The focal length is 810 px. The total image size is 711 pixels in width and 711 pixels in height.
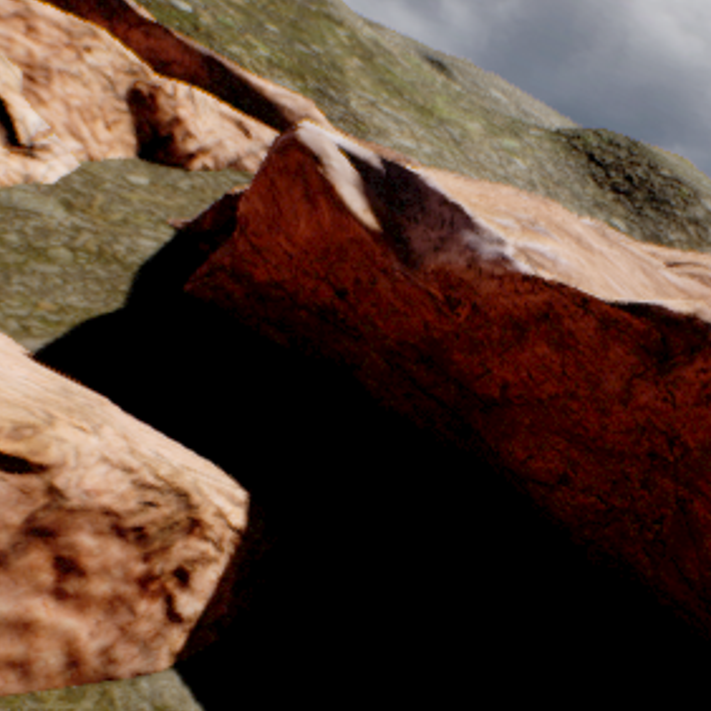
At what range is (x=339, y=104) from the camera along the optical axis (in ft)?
153

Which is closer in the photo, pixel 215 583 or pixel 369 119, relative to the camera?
pixel 215 583

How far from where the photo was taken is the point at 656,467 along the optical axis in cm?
1577

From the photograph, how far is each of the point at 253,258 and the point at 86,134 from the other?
10.9 m

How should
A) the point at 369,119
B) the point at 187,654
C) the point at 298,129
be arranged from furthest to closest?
the point at 369,119, the point at 298,129, the point at 187,654

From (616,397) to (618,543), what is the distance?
3.85 m

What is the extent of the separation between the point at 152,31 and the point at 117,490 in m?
28.6

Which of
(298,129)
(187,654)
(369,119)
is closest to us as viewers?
(187,654)

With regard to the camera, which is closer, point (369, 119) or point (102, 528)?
point (102, 528)

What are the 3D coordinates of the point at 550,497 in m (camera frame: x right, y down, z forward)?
(4.56, 3.31, 18.17)

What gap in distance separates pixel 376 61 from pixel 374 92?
9045 mm

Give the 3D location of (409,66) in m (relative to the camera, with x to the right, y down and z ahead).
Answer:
(4.71, -20.74, 65.00)

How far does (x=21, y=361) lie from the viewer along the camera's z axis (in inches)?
650

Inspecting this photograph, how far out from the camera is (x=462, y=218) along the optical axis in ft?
60.9

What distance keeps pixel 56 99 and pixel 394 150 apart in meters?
17.2

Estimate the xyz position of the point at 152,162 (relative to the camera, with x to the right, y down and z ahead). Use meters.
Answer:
(-6.62, -6.34, 31.97)

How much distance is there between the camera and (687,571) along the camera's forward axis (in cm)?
1599

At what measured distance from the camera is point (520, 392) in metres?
17.5

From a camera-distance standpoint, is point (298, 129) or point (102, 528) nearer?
point (102, 528)

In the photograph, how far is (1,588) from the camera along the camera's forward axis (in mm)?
12204

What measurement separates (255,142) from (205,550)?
78.7ft

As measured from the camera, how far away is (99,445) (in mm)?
13826

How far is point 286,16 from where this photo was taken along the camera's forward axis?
192 feet
